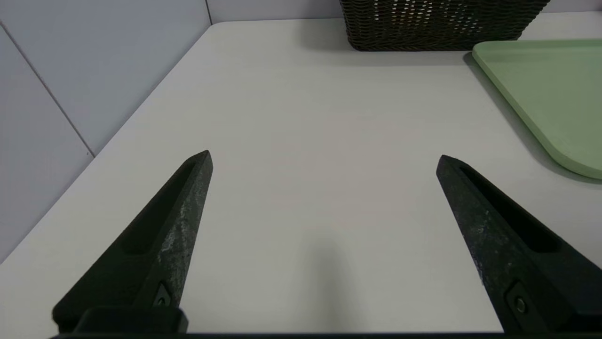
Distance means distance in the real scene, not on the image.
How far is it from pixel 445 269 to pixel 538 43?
1.316 ft

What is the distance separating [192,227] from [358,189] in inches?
6.89

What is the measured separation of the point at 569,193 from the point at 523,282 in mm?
225

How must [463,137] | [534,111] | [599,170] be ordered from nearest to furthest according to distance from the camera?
[599,170] → [463,137] → [534,111]

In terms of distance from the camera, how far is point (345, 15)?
41.7cm

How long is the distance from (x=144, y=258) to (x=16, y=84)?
0.249 metres

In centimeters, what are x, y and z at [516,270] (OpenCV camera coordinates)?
(5.5, 2.5, 7.6)

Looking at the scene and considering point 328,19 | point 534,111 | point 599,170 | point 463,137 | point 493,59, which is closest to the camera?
point 599,170

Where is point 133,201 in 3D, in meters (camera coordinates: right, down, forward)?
(-0.142, 0.026, 0.257)

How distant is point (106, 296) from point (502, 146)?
0.320 meters

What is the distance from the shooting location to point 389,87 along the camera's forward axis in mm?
371

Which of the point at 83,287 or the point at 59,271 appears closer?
the point at 83,287

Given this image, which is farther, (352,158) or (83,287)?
(352,158)

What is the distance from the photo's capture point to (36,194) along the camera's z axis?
24.3cm

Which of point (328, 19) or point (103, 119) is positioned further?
point (328, 19)

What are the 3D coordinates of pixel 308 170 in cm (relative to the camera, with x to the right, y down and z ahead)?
(0.7, -0.1, 27.1)

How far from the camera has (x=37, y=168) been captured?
244 mm

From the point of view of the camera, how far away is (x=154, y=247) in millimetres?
75

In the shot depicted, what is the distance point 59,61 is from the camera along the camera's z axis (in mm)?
262

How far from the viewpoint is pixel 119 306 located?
2.40 inches

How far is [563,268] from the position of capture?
0.227 ft

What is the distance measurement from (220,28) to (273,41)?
0.135 m

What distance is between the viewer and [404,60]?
0.423 m
